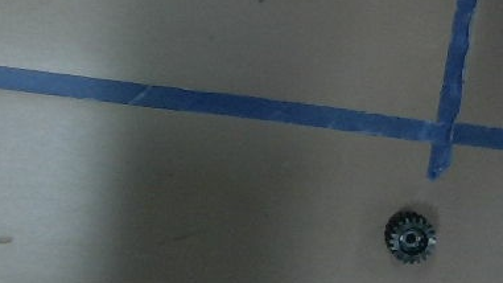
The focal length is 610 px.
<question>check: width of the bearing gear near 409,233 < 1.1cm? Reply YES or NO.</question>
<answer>NO.</answer>
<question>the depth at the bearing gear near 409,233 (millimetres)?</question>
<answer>Close to 282mm.</answer>
